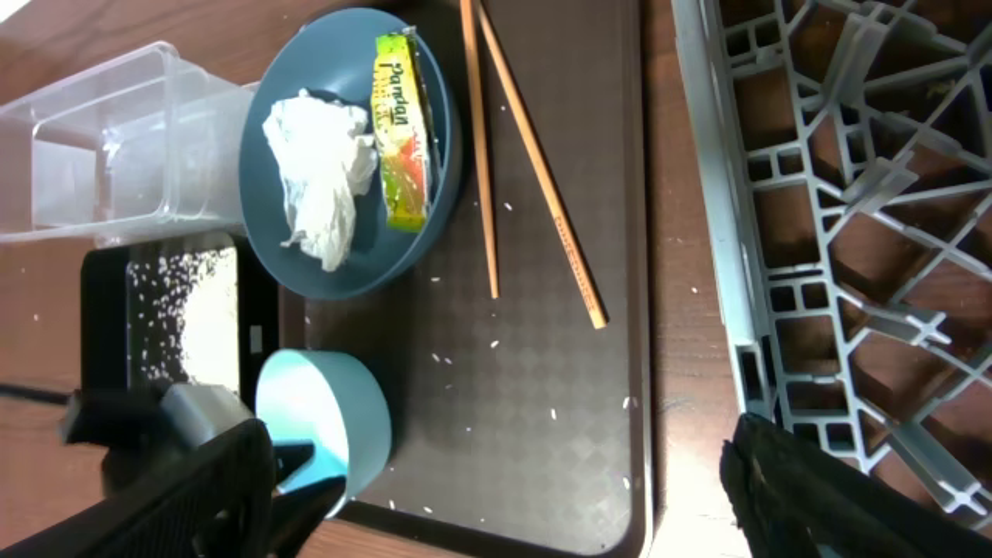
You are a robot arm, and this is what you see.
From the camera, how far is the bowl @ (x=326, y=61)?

I'd say 38.0 cm.

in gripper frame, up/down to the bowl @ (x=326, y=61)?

The bowl @ (x=326, y=61) is 6.2 cm up.

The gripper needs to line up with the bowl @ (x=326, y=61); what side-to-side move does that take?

From here, 12.8 cm left.

